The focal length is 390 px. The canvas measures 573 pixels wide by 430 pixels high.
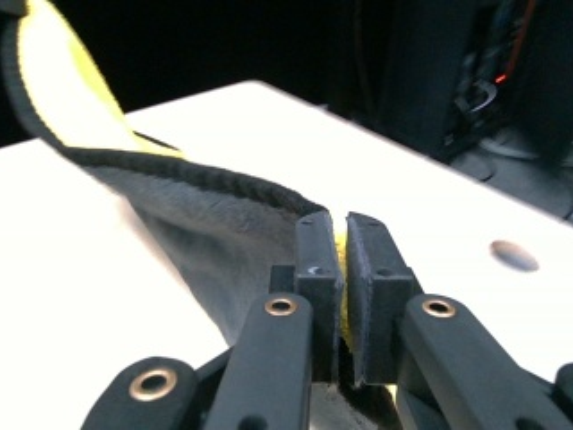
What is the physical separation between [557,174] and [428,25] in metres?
0.98

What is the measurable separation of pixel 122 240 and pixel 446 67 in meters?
1.45

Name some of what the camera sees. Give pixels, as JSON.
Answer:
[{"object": "cloth", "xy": [206, 224]}]

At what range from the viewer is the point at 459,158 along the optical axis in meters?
1.87

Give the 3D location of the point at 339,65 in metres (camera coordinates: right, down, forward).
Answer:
(0.216, -0.608, 1.573)

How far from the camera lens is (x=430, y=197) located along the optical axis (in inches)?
16.92

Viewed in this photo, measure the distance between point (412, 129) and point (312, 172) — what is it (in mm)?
1367

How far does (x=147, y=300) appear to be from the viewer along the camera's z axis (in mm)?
324

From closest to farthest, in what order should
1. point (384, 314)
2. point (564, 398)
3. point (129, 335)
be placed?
point (564, 398) < point (384, 314) < point (129, 335)

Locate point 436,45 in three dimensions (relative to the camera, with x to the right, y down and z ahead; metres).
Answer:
(0.567, -0.641, 1.450)

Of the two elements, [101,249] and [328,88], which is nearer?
[101,249]

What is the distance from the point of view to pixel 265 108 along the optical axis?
61.8 centimetres

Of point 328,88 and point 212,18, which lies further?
point 328,88

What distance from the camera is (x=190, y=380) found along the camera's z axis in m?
0.05

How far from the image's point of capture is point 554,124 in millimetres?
1620

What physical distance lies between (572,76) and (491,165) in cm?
49.6

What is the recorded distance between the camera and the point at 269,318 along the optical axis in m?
0.06

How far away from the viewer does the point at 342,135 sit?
0.55 metres
